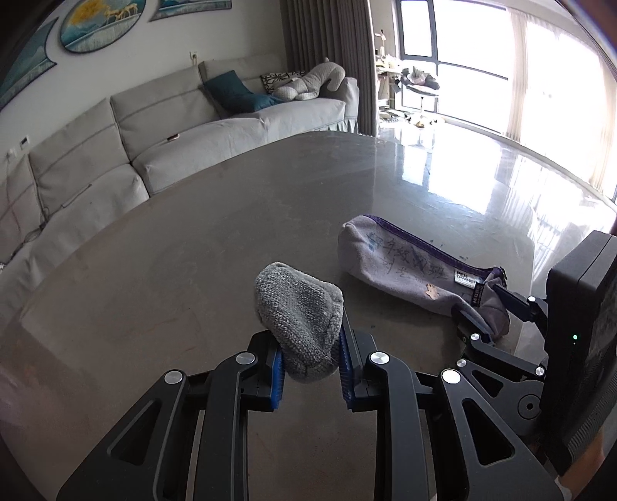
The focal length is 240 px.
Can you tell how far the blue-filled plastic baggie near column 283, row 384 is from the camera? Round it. No blue-filled plastic baggie in view, so I can't say.
What distance is there between the surface at column 213, row 85 and the surface at column 207, row 72? Round it. 17 centimeters.
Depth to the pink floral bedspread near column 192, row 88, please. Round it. This image doesn't seem to have a pink floral bedspread in it.
Estimate how far from the lens the desk near column 174, row 270 is. Round it. 28 centimeters.
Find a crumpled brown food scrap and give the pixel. This image doesn't seem to have a crumpled brown food scrap in it.
Where along the depth axis is the surface at column 319, row 441, counting from the camera? Round it. 13 centimeters.
Where in the image do you see a gray cloth, and how far from the camera (in centimetres)? column 299, row 320, 9 centimeters
